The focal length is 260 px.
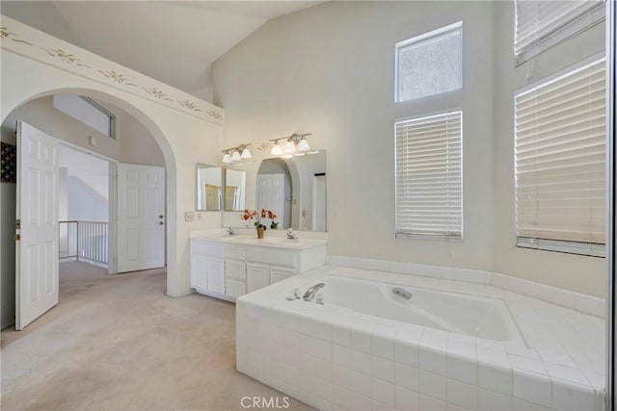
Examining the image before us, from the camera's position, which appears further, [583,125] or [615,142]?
[583,125]

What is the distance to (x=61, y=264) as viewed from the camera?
520cm

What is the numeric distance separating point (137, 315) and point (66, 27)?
3.74m

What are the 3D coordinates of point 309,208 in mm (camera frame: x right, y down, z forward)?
(17, 35, 3084)

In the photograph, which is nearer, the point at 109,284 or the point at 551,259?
the point at 551,259

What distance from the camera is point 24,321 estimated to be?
7.98ft

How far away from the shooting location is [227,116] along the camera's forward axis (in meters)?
3.89

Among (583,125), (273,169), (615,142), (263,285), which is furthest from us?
(273,169)

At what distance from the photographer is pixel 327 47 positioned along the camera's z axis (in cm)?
297

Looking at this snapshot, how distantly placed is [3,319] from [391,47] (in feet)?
15.0

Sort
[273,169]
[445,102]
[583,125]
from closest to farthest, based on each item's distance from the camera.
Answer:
[583,125], [445,102], [273,169]

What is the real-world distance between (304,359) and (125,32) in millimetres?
4503

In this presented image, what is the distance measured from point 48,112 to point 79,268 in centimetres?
316

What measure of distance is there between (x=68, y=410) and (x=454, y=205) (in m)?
3.06

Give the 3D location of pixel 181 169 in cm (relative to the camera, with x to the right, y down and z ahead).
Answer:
(-166, -47, 336)

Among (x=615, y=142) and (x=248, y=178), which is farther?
(x=248, y=178)

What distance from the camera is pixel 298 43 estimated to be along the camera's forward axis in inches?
126

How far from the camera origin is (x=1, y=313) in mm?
2381

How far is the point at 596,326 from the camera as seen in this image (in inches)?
55.7

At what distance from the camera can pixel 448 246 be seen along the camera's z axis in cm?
236

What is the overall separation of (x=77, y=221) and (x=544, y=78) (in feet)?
26.1

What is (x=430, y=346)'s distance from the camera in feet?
4.01

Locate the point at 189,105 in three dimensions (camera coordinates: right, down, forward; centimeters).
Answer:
(-160, -135, 345)
